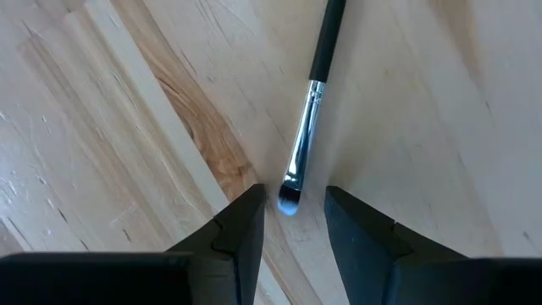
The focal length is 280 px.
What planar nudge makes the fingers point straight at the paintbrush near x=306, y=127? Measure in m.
Right by 0.002 metres, then up by 0.031 metres.
